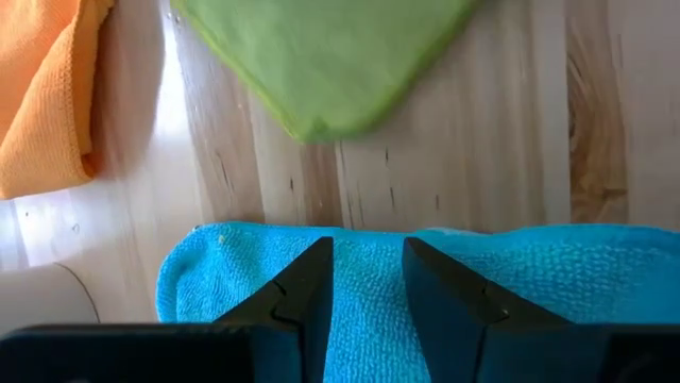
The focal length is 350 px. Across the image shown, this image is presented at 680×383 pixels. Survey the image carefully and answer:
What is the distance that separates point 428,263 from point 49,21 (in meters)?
0.235

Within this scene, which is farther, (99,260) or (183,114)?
(99,260)

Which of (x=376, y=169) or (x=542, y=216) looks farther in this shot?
(x=376, y=169)

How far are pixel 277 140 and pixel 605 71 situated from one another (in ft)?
0.415

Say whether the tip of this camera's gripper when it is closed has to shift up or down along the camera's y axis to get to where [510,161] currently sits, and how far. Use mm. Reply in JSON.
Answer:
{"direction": "up", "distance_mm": 31}

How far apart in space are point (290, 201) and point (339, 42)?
7.4 centimetres

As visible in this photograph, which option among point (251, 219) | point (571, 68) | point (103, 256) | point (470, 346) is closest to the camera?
point (470, 346)

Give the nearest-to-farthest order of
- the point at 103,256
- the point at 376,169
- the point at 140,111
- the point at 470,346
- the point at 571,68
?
the point at 470,346
the point at 571,68
the point at 376,169
the point at 140,111
the point at 103,256

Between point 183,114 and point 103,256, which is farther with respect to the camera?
point 103,256

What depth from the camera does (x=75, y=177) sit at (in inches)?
8.39

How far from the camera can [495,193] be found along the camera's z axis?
0.410ft

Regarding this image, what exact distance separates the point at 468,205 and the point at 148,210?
188 mm

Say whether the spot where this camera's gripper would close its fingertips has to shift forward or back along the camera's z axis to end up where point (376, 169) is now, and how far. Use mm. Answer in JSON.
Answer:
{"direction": "forward", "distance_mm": 34}

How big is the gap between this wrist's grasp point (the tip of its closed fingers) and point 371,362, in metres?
0.042

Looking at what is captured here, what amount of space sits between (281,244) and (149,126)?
116mm

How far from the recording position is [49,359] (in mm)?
35

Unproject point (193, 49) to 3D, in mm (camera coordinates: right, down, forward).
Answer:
(-76, -74, 176)

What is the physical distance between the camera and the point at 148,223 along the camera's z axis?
0.215m

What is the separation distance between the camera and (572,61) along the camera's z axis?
10.9 centimetres

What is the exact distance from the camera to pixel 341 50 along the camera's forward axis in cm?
14.2

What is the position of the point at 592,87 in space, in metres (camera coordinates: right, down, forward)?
(0.079, -0.034, 0.108)

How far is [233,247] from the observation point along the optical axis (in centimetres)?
15.8

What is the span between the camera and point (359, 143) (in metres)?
0.145

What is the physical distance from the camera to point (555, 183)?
0.382 feet

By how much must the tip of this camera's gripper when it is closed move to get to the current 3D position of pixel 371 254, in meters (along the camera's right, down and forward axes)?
(0.001, 0.004, 0.020)

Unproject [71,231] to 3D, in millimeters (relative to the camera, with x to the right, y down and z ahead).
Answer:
(-204, 28, 256)
